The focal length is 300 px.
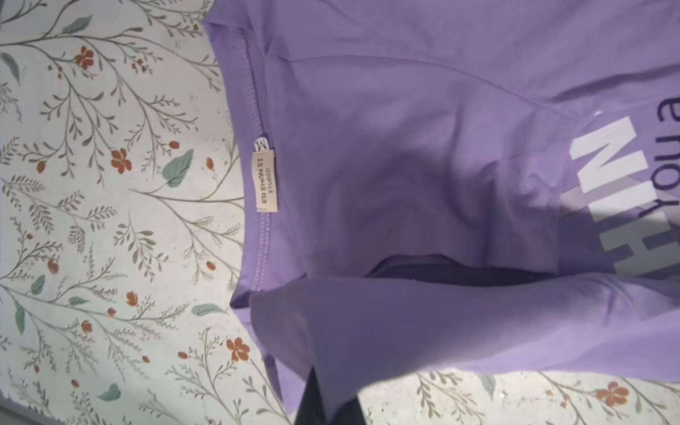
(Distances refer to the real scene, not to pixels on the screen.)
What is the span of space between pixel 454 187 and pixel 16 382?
425 mm

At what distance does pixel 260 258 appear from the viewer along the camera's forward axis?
0.696 ft

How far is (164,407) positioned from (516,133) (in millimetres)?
325

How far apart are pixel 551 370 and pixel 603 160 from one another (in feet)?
0.38

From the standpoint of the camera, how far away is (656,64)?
6.22 inches

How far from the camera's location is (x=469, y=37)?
166 mm

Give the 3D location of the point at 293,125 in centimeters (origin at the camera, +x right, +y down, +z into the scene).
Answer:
(-3.0, -5.1, 18.7)

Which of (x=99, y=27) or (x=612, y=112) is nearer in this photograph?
(x=612, y=112)

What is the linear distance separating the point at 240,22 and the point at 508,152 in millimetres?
175

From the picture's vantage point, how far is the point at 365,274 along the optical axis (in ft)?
0.62

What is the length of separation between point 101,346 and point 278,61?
269mm

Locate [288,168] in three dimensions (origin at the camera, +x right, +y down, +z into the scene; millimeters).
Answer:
(-34, -26, 193)

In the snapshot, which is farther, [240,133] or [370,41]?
[240,133]

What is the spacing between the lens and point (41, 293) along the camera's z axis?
0.26 meters

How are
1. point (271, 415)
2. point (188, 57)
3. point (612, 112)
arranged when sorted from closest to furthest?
point (612, 112), point (188, 57), point (271, 415)

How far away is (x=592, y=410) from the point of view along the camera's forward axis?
191mm

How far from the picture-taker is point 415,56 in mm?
171

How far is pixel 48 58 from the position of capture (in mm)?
224

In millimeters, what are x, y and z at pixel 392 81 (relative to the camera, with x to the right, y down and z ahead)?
(30, -71, 174)

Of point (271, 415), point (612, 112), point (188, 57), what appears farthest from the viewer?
point (271, 415)

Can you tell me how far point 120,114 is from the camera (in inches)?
8.65

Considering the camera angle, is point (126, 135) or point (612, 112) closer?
point (612, 112)

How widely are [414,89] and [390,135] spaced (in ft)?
0.09
